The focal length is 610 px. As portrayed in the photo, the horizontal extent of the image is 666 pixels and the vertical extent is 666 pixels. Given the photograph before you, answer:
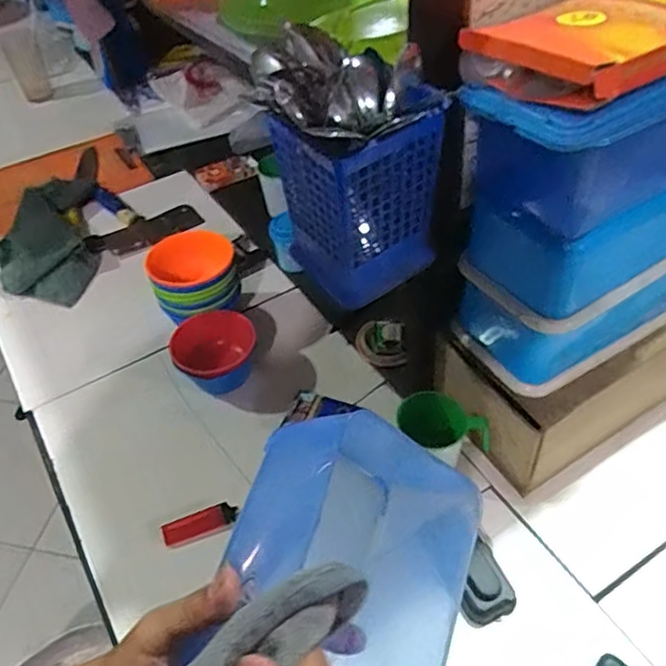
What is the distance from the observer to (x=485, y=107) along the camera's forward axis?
1.382ft

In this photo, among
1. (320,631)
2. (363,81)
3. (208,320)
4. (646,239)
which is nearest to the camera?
(320,631)

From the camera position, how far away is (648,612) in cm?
57.6

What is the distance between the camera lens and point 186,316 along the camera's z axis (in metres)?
0.795

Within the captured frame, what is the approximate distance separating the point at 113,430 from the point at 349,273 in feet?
1.465

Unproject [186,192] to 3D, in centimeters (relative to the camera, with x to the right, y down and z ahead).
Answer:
(-26.2, -25.1, 109.2)

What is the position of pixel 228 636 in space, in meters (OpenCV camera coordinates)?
(-0.044, 0.127, 0.257)

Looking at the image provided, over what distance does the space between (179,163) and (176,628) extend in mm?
1061

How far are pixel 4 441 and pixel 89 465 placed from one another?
4.023 feet

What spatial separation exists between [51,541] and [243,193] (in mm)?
1107

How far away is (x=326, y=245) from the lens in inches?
18.98

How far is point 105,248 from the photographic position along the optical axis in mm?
1022

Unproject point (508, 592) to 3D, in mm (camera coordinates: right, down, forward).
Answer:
(164, 242, 571)

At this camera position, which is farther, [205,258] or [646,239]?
[205,258]

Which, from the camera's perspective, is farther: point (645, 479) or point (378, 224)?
point (645, 479)

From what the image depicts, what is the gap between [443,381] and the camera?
68.8cm

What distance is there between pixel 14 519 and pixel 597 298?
166.6cm

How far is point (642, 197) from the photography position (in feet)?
1.588

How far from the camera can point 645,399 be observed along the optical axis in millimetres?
687

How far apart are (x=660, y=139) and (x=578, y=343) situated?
0.688 feet

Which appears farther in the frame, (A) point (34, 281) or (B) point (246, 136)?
(B) point (246, 136)

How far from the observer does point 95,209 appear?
1.103 meters

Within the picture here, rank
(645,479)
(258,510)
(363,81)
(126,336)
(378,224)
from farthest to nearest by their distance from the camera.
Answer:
(126,336) > (645,479) > (378,224) > (363,81) > (258,510)
